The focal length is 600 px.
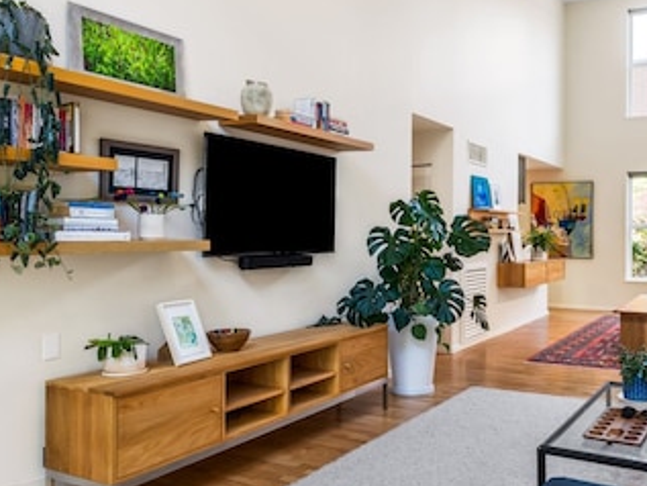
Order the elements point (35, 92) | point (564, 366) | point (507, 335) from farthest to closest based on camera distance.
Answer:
point (507, 335) → point (564, 366) → point (35, 92)

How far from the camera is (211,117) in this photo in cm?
337

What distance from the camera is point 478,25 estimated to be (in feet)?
20.6

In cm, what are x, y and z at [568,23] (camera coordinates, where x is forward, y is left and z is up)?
(889, -383, 344)

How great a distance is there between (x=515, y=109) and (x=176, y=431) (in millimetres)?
5894

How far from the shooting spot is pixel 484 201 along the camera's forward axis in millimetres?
6319

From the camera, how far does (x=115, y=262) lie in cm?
318

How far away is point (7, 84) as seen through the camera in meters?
2.75

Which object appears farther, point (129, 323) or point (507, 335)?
point (507, 335)

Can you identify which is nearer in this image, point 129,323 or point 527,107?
point 129,323

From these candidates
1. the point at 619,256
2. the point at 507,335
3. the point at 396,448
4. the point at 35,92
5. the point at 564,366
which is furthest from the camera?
the point at 619,256

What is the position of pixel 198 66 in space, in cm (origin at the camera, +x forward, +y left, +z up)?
(351, 64, 96)

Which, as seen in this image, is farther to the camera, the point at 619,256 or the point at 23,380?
the point at 619,256

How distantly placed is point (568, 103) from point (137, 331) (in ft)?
25.6

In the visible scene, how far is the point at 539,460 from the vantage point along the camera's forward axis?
2268 millimetres

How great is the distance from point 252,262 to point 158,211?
0.75 m

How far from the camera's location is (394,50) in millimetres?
5022

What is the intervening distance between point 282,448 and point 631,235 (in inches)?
274

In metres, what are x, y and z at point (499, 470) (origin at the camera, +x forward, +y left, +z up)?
(2.91, -0.88, -1.14)

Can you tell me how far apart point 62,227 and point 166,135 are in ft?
2.77

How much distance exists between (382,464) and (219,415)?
0.85 m

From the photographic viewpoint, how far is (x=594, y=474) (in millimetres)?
2767

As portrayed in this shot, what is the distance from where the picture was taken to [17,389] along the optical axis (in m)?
2.83
